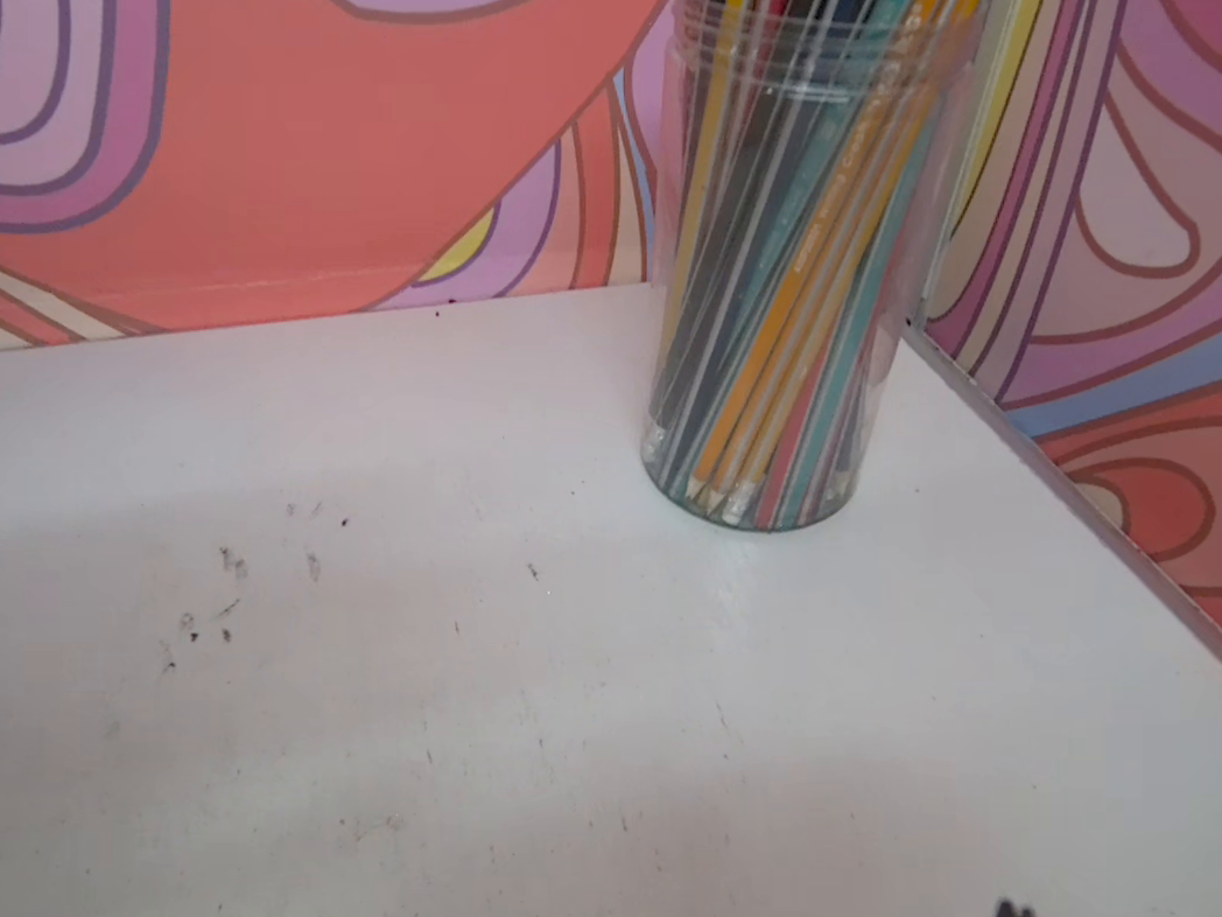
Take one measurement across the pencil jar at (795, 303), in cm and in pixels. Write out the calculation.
Actual size ≈ 14.7 cm
Edge pixels: (776, 529), (821, 22)
Apparent size = √((821 − 776)² + (529 − 22)²) = 509 px
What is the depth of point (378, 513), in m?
0.284
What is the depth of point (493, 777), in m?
0.212
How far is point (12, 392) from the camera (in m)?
0.331
